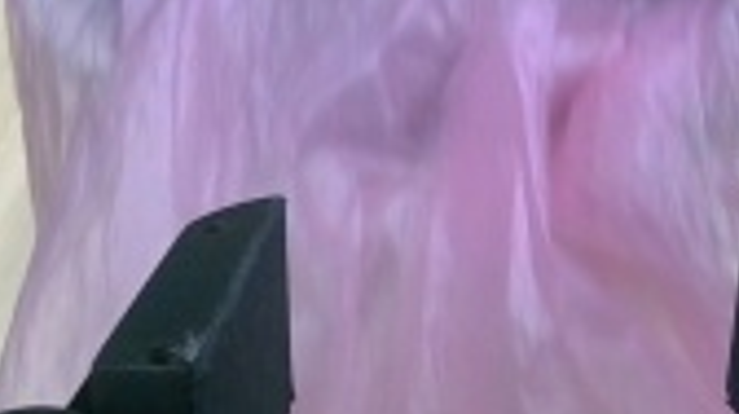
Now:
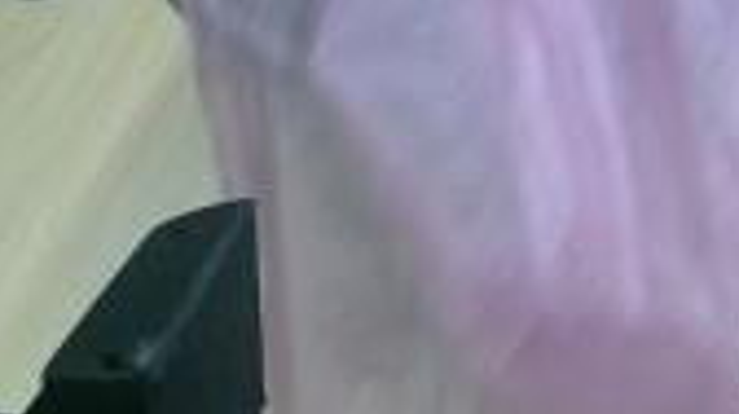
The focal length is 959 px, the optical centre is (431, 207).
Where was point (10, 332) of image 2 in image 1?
out of view
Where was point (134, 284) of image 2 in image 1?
on the gripper
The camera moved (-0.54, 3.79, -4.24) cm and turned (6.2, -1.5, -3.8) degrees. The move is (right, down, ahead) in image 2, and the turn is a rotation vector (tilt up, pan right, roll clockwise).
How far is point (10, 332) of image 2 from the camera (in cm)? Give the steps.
Match in image 1: out of view, so can't triangulate
Depth ≈ 41.1 cm
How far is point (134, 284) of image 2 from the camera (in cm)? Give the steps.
Match in image 1: it moves with the camera, so can't triangulate
Depth ≈ 8.3 cm
